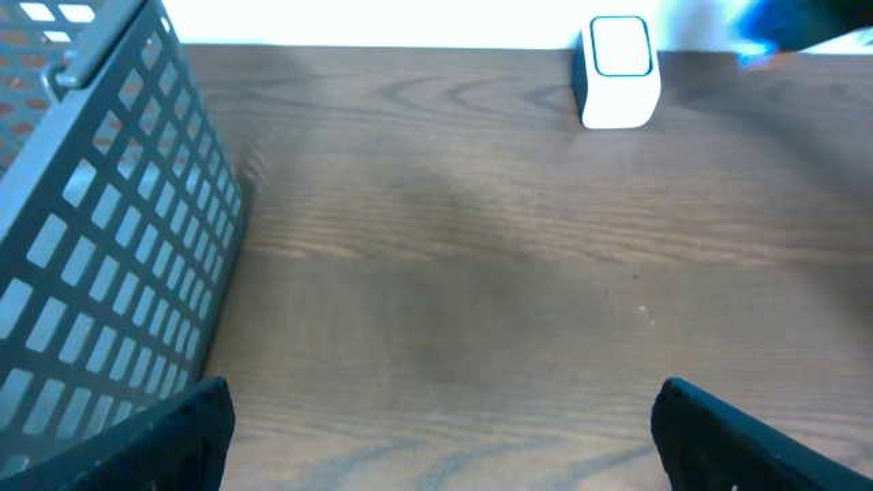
Distance of the basket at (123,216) from the gripper fingertips, in inches? -> 10.5 in
